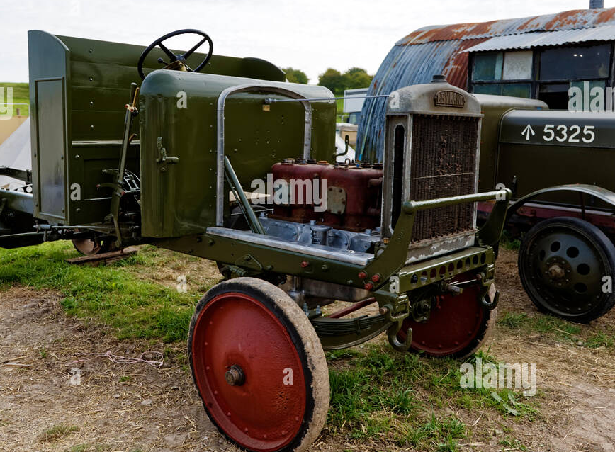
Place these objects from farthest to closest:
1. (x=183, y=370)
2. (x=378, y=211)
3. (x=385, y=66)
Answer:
(x=385, y=66) → (x=183, y=370) → (x=378, y=211)

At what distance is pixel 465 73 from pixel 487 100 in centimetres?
374

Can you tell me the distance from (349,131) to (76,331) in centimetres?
1241

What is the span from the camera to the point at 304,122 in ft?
15.8

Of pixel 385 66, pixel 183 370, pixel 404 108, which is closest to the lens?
pixel 404 108

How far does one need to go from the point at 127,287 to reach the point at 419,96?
428cm

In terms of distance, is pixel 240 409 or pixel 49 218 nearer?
pixel 240 409

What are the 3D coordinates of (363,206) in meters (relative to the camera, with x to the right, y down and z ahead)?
(0.35, -0.12, 3.82)

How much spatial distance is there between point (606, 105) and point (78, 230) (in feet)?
24.9

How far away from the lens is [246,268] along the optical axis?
390 centimetres

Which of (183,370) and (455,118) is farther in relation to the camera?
(183,370)

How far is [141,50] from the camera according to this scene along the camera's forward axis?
5.24 metres

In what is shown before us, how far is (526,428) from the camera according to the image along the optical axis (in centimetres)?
377

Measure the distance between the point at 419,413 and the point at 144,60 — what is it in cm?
358

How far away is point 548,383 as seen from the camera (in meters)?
4.49

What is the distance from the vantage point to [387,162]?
11.0ft

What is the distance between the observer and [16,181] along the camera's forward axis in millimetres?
12484

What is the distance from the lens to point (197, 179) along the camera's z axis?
4092mm

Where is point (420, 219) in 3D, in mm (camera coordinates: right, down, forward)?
(638, -38, 3467)

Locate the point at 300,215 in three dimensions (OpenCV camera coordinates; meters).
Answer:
(-0.05, -0.07, 4.11)

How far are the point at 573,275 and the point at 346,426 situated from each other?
3132 mm

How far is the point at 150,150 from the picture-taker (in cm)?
392

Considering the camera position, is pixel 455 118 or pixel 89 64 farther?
pixel 89 64
